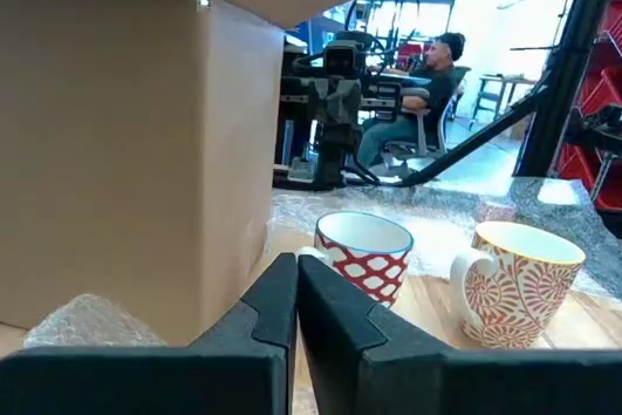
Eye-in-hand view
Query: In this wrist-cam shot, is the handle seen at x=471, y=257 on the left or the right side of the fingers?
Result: right
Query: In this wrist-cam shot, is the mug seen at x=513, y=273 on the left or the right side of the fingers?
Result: right
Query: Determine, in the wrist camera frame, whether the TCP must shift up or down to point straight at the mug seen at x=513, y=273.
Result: down
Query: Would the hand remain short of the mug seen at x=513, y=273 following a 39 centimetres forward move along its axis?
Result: No.
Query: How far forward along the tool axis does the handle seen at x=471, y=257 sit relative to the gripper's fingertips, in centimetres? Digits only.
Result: 20.3
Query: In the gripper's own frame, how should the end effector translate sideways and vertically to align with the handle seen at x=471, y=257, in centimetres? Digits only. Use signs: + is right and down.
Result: [17.1, 10.0]
